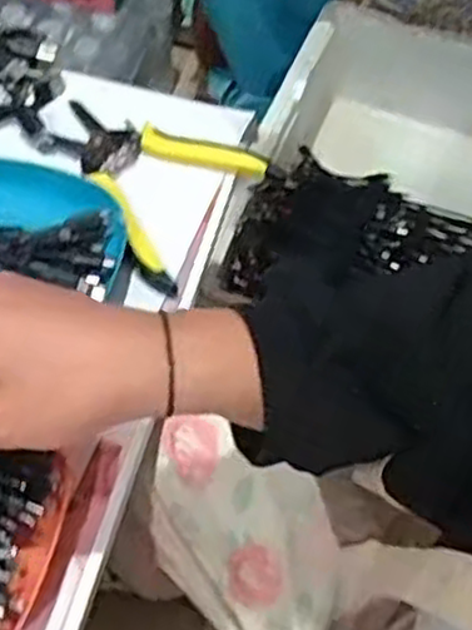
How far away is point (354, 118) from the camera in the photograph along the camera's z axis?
104.2 centimetres

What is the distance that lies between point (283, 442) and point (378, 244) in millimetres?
439

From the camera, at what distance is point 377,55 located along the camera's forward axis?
0.976 m

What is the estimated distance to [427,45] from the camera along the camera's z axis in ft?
3.133

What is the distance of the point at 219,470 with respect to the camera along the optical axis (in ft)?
1.649

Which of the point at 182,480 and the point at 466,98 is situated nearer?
the point at 182,480

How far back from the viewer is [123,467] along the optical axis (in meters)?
0.446

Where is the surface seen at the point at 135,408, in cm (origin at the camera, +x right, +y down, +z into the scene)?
(-4.1, 3.7, 35.2)

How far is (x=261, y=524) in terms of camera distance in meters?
0.509

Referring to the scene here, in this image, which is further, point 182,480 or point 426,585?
point 182,480

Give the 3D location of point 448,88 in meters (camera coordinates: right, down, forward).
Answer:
(0.252, -0.268, 0.989)

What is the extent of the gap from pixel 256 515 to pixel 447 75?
2.146 ft

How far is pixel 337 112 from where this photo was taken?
1.040 meters

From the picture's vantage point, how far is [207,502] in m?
0.506

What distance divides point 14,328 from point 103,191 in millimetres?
193

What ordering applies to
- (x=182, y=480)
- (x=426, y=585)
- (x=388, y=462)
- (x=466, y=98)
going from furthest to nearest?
(x=466, y=98) > (x=182, y=480) > (x=388, y=462) > (x=426, y=585)

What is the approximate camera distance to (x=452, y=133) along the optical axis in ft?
3.367

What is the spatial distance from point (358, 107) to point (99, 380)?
0.772m

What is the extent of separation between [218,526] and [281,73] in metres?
0.646

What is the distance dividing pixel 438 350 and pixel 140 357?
136 mm

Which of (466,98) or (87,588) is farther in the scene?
(466,98)

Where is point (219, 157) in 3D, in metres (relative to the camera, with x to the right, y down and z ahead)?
(-0.010, -0.104, 0.548)

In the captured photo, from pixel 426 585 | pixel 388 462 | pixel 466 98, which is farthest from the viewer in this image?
pixel 466 98
